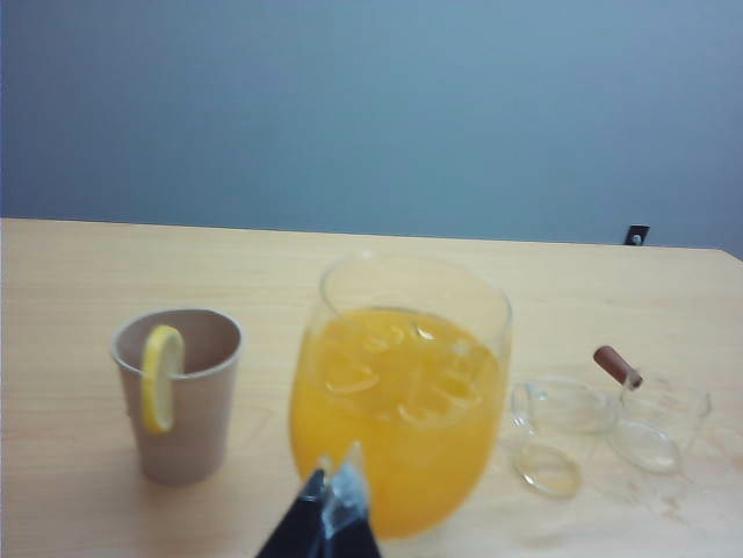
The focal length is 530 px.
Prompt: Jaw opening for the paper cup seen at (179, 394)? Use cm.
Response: 6.2 cm

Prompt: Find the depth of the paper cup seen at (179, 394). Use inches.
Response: 11.3 in

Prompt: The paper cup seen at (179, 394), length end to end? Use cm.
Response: 10.8 cm

